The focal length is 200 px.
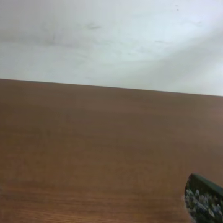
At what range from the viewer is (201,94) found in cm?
64.0

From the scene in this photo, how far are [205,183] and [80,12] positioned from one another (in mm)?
541

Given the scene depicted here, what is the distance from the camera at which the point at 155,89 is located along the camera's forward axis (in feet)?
2.089

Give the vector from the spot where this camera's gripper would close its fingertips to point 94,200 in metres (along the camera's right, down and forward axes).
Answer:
(-0.013, 0.090, 0.185)

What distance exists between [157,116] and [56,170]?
0.282 m

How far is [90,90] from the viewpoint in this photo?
59.7 cm

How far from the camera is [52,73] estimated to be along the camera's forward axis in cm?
60.7

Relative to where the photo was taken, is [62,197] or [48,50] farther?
[48,50]

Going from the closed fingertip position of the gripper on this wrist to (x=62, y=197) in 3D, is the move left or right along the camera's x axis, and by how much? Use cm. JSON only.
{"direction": "left", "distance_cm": 5.8}

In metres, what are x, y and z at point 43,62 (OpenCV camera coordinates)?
(-0.207, -0.148, 0.589)

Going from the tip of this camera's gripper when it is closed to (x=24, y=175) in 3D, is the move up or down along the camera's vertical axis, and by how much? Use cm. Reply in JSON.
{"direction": "down", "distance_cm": 6.5}

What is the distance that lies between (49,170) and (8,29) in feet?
1.450

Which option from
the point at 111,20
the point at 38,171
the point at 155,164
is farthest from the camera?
the point at 111,20

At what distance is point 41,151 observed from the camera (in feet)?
1.145

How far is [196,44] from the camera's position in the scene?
571 millimetres

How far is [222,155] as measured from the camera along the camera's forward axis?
1.303 feet

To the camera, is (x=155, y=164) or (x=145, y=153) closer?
(x=155, y=164)

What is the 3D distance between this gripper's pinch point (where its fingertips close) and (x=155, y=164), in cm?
27.9

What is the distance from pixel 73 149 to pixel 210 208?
30.3 centimetres

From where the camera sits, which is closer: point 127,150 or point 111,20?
point 127,150

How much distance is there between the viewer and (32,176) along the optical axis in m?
0.300

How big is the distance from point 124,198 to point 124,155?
9.1 cm

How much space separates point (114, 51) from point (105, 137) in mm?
284

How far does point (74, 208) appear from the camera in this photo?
26.4 centimetres

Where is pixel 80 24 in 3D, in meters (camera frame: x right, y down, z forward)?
(-0.086, -0.236, 0.539)

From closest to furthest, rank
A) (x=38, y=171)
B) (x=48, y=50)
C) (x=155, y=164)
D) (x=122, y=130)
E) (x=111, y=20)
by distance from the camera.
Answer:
(x=38, y=171) → (x=155, y=164) → (x=122, y=130) → (x=111, y=20) → (x=48, y=50)

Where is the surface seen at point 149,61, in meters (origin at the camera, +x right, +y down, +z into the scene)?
(0.108, -0.144, 0.593)
